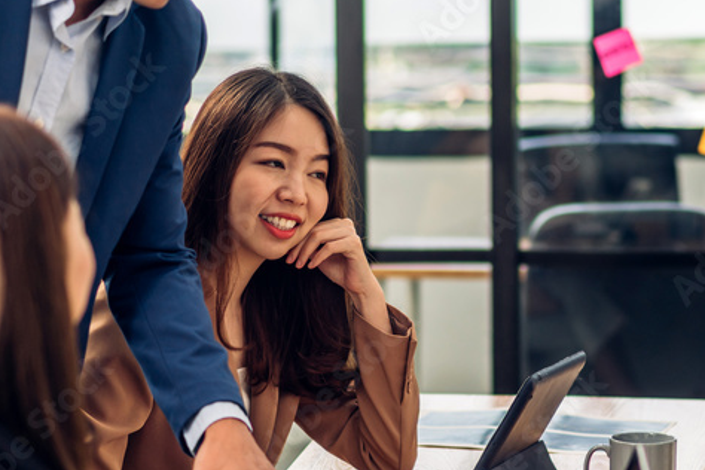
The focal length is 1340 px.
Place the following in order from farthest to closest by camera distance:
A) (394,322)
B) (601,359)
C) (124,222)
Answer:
(601,359) → (394,322) → (124,222)

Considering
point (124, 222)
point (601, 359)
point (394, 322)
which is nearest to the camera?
point (124, 222)

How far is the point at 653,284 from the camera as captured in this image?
374 centimetres

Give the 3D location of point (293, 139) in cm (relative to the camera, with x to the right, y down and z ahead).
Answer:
(-9, -15, 211)

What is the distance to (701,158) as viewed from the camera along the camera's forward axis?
384 centimetres

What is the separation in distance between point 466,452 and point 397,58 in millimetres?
1984

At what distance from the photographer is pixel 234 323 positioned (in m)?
2.12

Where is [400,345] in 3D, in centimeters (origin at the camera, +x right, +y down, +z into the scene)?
(7, 17, 203)

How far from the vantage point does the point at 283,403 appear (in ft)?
6.92

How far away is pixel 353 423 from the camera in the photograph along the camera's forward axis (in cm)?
201

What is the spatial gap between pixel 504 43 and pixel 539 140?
0.98ft

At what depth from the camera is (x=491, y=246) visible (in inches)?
154

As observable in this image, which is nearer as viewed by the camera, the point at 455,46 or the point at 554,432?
the point at 554,432

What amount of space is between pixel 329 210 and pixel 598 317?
5.84 ft

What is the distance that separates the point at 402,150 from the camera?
395 centimetres

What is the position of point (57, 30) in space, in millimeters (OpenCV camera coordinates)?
(-334, -232, 1525)

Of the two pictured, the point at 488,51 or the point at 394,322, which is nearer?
the point at 394,322

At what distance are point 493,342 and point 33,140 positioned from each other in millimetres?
2933

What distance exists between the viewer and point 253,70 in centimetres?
217

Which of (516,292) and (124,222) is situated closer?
(124,222)

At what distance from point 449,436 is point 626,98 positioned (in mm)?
1866

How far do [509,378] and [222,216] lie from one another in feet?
6.55

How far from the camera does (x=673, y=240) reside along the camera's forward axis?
3.71m
